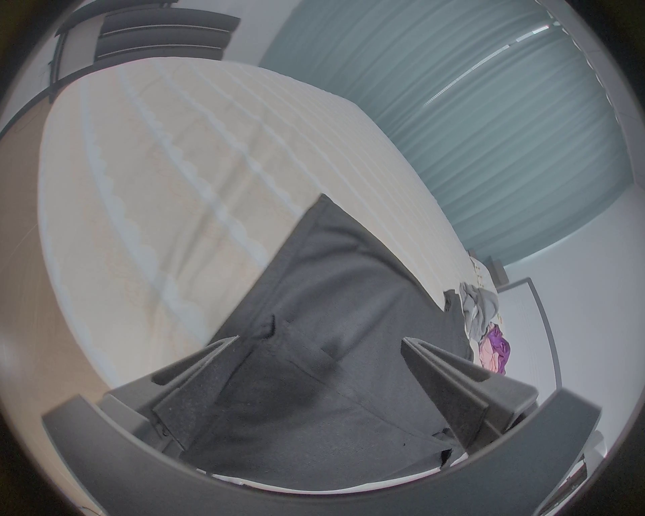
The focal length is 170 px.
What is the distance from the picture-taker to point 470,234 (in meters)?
1.33

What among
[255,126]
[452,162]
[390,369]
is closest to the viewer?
[390,369]

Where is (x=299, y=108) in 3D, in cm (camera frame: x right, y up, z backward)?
(-5.5, 36.8, -34.4)

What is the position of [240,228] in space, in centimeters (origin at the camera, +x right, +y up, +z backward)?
(-7.5, 2.7, -15.1)

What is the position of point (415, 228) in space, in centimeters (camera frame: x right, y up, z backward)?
(25.9, 8.2, -44.4)

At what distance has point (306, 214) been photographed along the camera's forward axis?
0.665ft

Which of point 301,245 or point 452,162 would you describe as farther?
point 452,162

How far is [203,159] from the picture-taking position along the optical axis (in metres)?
0.15

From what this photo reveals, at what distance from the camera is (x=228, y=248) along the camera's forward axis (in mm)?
138

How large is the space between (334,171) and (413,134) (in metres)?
1.38

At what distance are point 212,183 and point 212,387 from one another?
17.0cm

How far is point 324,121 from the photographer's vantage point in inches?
15.44

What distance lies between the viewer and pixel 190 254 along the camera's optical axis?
4.59 inches

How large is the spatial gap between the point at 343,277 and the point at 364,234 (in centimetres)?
7.7

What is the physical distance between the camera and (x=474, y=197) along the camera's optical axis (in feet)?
3.76

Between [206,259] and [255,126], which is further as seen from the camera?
[255,126]

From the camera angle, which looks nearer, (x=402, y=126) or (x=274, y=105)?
(x=274, y=105)

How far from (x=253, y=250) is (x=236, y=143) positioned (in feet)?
0.49

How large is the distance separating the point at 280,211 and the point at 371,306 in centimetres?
15.7

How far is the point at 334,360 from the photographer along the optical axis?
14.8 cm

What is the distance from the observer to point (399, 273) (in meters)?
0.28

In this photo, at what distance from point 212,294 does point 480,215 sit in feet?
6.19

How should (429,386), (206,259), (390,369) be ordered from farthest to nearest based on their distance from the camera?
1. (390,369)
2. (206,259)
3. (429,386)
